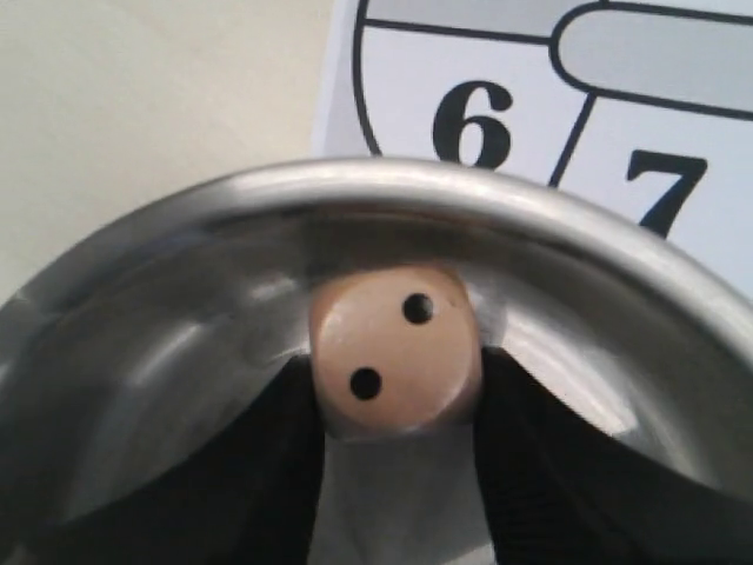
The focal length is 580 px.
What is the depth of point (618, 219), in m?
0.096
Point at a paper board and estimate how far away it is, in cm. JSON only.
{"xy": [494, 72], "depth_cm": 14.4}
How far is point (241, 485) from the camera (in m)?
0.069
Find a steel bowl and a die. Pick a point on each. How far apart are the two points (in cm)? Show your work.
Steel bowl: pixel (390, 179), depth ≈ 10.3 cm
Die: pixel (394, 351), depth ≈ 10.6 cm
Gap in the image plane ≈ 3.1 cm
Depth gap = 10.6 - 10.3 = 0.3 cm
Total distance = sqrt(gap in the image plane^2 + depth gap^2) = sqrt(3.1^2 + 0.3^2) = 3.1 cm
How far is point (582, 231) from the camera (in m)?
0.097
